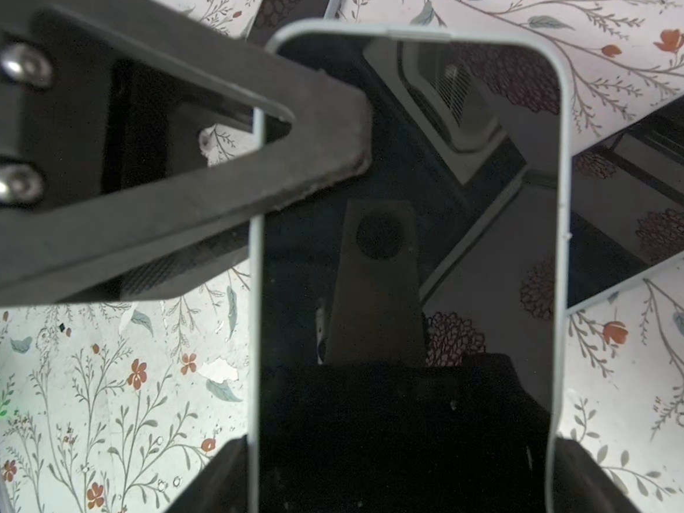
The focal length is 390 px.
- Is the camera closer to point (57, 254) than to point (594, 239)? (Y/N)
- Y
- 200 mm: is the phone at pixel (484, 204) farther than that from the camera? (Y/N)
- N
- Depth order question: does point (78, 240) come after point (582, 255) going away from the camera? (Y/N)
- N
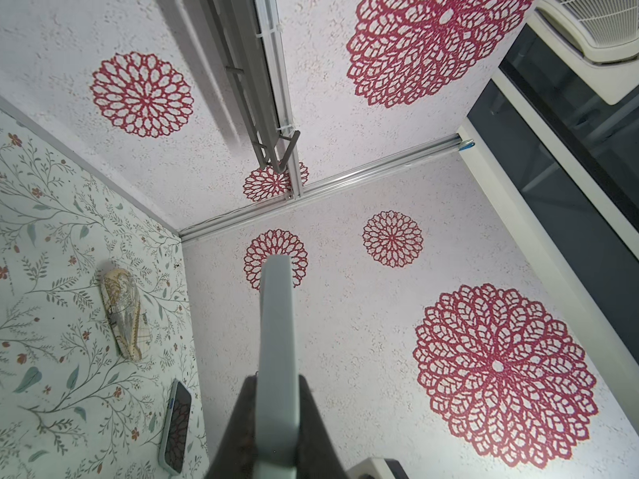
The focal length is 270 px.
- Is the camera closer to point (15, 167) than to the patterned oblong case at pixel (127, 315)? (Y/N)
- Y
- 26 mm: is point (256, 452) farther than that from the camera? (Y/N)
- Y
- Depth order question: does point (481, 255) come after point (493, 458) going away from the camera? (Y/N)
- Y
